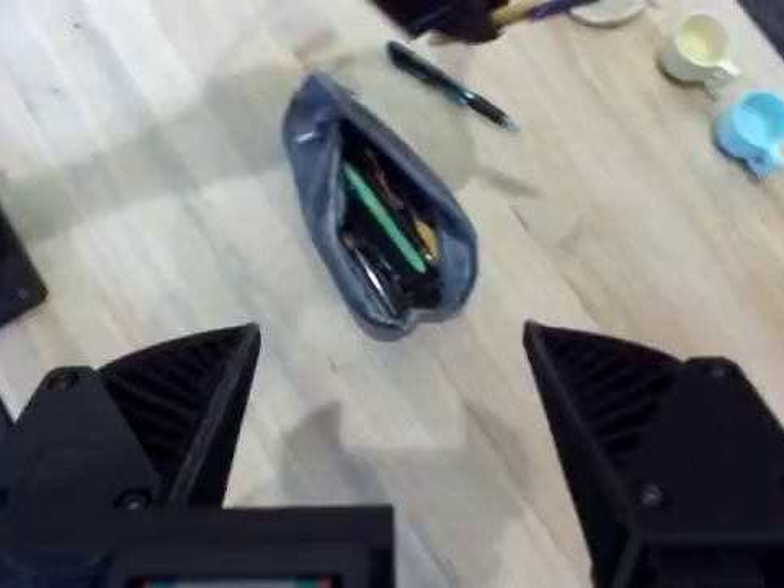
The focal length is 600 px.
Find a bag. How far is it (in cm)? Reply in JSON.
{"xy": [386, 221], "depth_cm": 49.1}
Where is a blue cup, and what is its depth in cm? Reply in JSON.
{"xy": [757, 123], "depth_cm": 54.7}
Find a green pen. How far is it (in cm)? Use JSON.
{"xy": [356, 182], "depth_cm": 49.4}
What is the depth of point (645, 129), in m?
0.562
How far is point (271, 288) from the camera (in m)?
0.515
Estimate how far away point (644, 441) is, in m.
0.123
